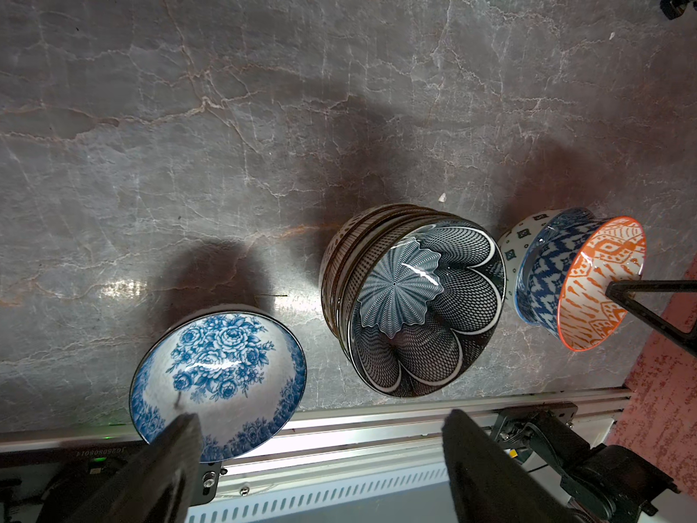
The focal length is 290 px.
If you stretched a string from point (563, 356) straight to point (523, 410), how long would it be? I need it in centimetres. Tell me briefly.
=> The straight-line distance between point (563, 356) and point (523, 410) is 10.5 cm.
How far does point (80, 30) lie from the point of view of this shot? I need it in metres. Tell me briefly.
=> Measured from the camera, point (80, 30) is 0.150 m away.
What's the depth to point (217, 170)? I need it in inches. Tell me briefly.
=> Point (217, 170) is at a depth of 8.0 in.
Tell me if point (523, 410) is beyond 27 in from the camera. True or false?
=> False.
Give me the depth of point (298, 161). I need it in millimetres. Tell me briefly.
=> Seen from the camera, point (298, 161) lies at a depth of 226 mm.
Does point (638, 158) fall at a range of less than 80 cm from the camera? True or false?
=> True.
